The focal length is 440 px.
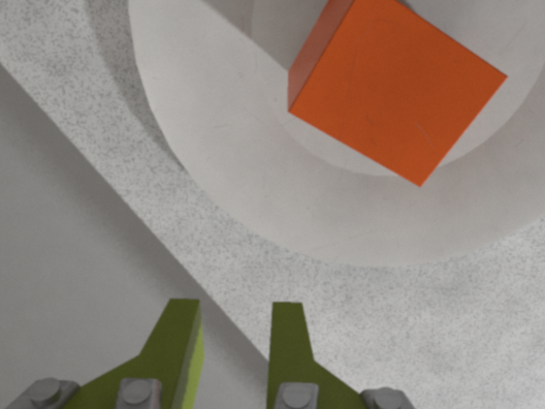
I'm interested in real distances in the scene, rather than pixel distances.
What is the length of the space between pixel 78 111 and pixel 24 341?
116.8 centimetres

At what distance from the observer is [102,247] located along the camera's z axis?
1030mm

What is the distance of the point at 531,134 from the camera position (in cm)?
21.3

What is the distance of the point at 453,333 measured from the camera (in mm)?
285

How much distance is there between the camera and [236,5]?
0.635ft

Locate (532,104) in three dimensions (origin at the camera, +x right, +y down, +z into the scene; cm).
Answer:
(12.6, -4.8, 20.9)

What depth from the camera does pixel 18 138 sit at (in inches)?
35.98

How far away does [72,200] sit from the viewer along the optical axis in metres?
0.976

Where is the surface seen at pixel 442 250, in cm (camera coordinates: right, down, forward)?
(9.3, 2.5, 23.9)

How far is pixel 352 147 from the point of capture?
153mm

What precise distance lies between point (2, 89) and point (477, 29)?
0.916 m

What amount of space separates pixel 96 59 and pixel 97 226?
0.857 meters

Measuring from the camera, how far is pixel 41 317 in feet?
3.722

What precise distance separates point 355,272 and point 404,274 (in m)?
0.030

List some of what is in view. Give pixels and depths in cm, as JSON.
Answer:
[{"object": "block", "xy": [387, 81], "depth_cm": 14.2}]
